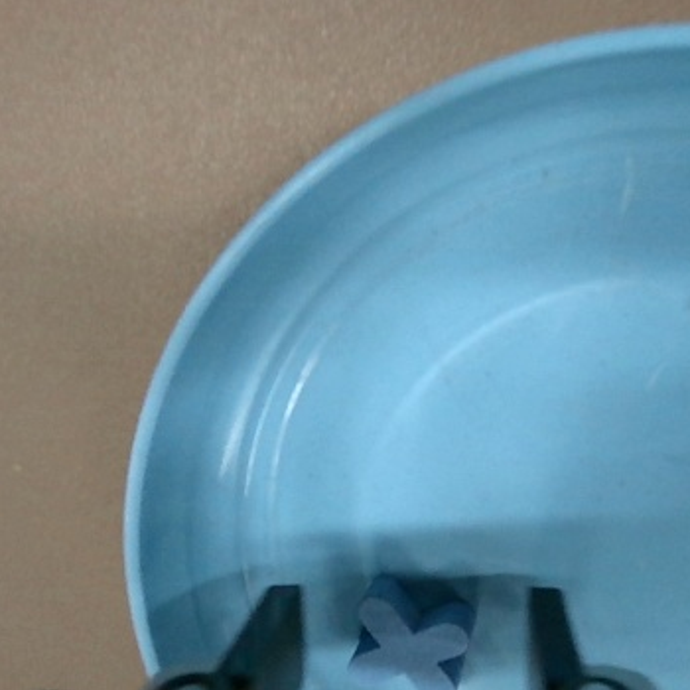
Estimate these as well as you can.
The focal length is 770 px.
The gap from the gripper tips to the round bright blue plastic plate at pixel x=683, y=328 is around 89 millimetres.
